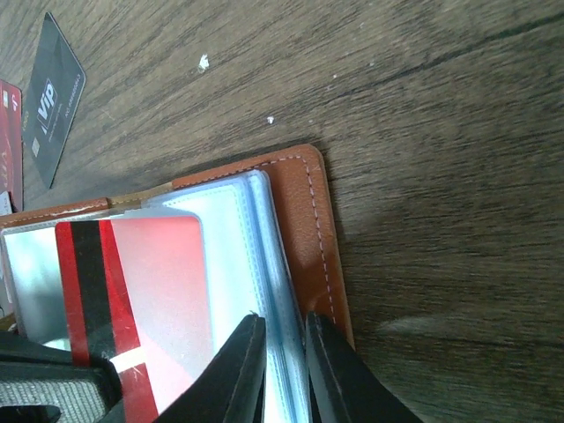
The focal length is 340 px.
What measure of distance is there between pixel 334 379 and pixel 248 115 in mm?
77

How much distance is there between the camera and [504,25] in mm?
65

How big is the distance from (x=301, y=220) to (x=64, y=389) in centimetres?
10.1

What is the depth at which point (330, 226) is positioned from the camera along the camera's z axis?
91 mm

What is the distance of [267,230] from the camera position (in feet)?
0.312

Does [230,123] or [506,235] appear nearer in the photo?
[506,235]

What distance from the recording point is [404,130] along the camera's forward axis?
0.079 meters

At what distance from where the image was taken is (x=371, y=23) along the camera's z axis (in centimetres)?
8.0

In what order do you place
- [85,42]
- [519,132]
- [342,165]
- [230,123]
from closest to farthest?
[519,132] < [342,165] < [230,123] < [85,42]

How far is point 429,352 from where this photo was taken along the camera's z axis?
0.082 m

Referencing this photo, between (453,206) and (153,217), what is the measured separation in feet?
0.290

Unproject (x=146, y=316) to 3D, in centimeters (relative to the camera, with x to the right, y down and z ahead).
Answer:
(-4.6, 3.6, 11.8)

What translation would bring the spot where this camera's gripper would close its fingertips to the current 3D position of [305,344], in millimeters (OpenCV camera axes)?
(6, 3, 2)

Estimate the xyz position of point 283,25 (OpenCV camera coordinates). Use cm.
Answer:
(0.1, -5.1, 9.5)

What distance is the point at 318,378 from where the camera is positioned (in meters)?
0.073

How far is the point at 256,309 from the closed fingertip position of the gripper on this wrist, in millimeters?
11

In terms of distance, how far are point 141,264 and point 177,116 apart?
0.181ft

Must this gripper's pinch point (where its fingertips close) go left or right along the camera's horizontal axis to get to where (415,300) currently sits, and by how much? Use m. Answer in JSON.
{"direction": "right", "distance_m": 0.031}

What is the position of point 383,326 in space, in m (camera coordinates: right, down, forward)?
(0.027, 0.030, 0.088)

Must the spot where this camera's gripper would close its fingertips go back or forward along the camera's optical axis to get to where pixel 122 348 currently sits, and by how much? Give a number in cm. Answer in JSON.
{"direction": "forward", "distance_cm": 2.6}

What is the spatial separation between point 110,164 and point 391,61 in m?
0.135

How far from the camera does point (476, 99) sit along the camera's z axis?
6.9 centimetres

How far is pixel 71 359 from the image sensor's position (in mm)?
124

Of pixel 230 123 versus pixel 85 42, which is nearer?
pixel 230 123

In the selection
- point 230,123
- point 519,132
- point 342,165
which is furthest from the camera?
point 230,123

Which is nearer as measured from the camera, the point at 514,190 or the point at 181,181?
the point at 514,190

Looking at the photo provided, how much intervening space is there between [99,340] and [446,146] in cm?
12.7
